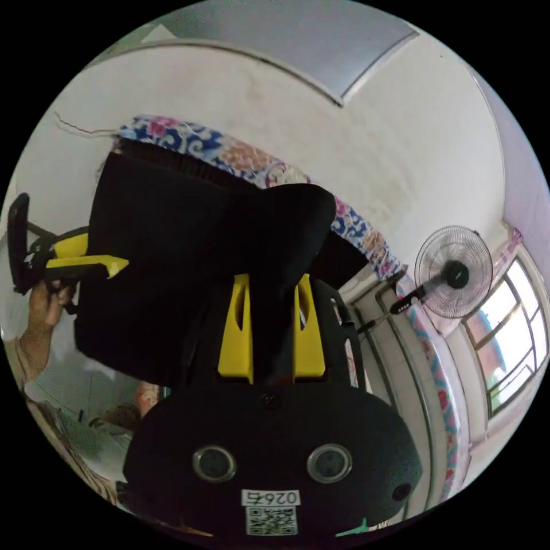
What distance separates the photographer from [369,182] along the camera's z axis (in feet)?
2.298

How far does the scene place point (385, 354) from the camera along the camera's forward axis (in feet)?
3.889

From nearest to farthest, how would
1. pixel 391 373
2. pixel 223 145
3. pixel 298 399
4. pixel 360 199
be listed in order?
pixel 298 399, pixel 223 145, pixel 360 199, pixel 391 373

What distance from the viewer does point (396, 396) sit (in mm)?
954

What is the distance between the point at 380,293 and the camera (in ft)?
4.364

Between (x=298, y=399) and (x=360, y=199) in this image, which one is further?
(x=360, y=199)

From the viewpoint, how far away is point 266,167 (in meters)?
0.568

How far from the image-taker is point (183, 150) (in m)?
0.454

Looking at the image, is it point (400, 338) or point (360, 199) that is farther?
point (400, 338)

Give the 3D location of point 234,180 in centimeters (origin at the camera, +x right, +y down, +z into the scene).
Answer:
(-17.0, -40.7, 58.3)

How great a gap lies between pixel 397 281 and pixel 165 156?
5.924ft

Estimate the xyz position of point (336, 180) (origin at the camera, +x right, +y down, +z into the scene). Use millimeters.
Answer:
(313, -496, 690)

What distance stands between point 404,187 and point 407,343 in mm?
1228

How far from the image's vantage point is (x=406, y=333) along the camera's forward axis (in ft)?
3.505

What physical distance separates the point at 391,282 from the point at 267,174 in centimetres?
135.1

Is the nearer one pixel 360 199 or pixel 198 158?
pixel 198 158

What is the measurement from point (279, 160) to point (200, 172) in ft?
1.099

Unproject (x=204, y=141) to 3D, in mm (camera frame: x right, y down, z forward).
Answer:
(-275, -535, 451)

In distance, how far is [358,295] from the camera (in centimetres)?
149.5

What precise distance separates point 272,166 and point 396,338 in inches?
62.79

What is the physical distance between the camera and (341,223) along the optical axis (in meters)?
0.776

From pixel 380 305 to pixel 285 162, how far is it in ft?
4.637

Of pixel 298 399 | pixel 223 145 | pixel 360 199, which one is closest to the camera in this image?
pixel 298 399
